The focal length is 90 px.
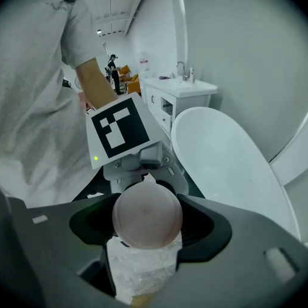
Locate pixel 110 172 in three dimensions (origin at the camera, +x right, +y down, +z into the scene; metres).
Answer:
(-0.063, 0.028, 0.123)

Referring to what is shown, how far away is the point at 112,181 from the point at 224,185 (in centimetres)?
98.3

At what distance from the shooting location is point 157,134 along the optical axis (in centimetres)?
8.9

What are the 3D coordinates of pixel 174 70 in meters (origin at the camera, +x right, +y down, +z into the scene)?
(0.351, -1.313, 1.108)

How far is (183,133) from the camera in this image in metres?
0.648

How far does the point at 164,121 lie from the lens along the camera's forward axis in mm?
1121

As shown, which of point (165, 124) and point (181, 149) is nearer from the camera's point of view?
point (181, 149)

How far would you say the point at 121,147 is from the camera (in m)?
0.088

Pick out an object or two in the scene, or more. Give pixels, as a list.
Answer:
- cap (148, 216)

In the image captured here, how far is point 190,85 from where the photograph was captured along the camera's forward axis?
0.785 m

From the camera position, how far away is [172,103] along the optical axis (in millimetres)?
778

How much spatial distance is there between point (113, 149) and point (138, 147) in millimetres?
26

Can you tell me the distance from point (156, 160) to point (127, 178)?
2.25 inches

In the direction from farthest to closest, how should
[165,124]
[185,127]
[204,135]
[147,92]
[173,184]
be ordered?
[147,92]
[165,124]
[204,135]
[185,127]
[173,184]

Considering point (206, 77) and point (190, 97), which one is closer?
point (190, 97)

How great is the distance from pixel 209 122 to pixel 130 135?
33.83 inches

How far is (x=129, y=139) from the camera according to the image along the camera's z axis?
0.287 ft

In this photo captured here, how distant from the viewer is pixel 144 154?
93mm
